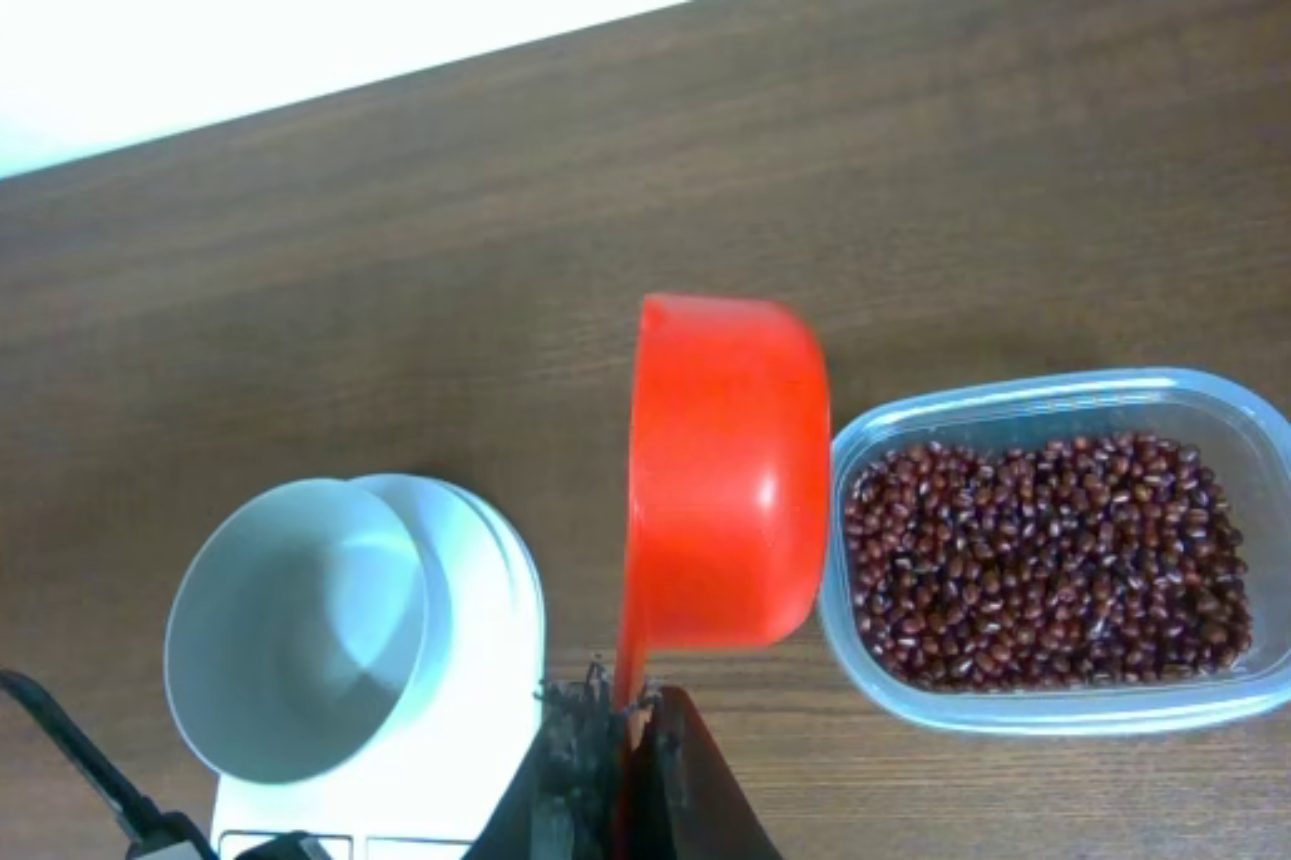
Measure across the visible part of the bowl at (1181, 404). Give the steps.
Real size ≈ 12.1 cm
Edge pixels: (1076, 375), (1094, 733)
Size in pixels = √((1094 - 1076)² + (733 - 375)²) = 358 px
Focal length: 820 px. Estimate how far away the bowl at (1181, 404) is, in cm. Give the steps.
Distance = focal length × real size / size in pixels = 820 × 12.1 / 358 = 27.7 cm
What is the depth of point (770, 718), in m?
0.344
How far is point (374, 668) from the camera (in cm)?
35.2
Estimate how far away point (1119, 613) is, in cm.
28.2
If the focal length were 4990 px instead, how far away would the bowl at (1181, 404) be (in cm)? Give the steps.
Distance = focal length × real size / size in pixels = 4990 × 12.1 / 358 = 168.7 cm
